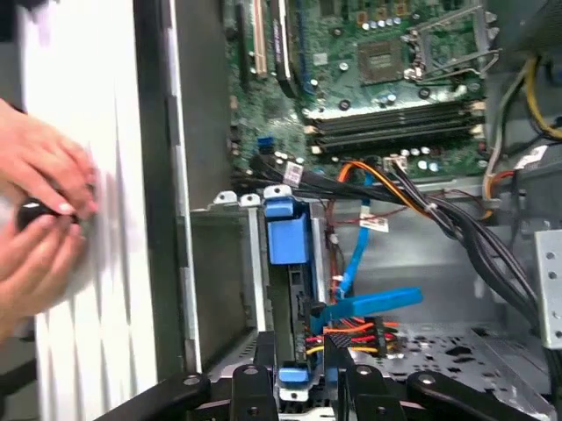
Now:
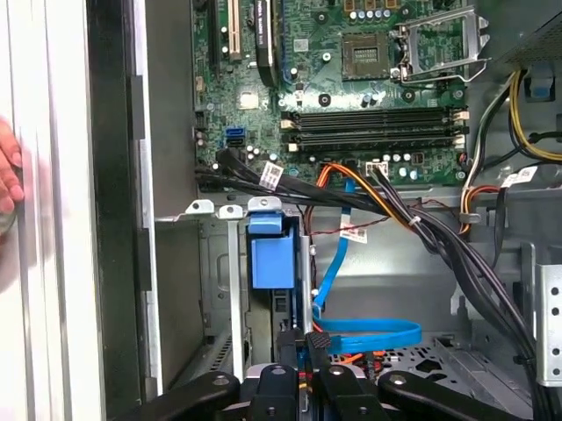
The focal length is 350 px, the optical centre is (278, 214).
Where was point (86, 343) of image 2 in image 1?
[147, 334]
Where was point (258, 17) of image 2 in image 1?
[275, 39]
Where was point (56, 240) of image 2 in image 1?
[122, 245]
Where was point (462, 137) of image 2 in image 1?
[478, 126]
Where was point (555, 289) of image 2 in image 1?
[550, 254]
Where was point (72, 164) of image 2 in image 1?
[133, 180]
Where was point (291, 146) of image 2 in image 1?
[314, 148]
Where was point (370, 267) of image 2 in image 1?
[399, 259]
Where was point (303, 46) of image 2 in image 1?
[322, 59]
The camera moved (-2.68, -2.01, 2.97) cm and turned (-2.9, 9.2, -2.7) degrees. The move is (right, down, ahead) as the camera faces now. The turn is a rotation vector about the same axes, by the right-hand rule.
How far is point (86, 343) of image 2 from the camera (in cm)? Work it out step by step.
Match in image 1: (147, 334)
Lens distortion: small
With the camera's turn undone = (147, 334) rotated by (2.9, -9.2, 2.7) degrees = (75, 315)
Disparity in y = 315 - 343 = -28 px
Pixels from centre = 315 - 214 = 101 px
Depth = (focal length * move down - pixels from centre * move ahead) / disparity = (350 * (-2.01) - 101 * 2.97) / (-28) = (-703.5 - 299.97) / (-28) = -1003.47 / (-28) = 35.8 cm
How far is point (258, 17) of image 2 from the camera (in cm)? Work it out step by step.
Match in image 1: (275, 39)
Lens distortion: small
With the camera's turn undone = (275, 39) rotated by (2.9, -9.2, 2.7) degrees = (226, 13)
Disparity in x = 226 - 258 = -32 px
Pixels from centre = 226 - 278 = -52 px
Depth = (focal length * move right - pixels from centre * move ahead) / disparity = (350 * (-2.68) - (-52) * 2.97) / (-32) = (-938 - (-154.44)) / (-32) = -783.56 / (-32) = 24.5 cm
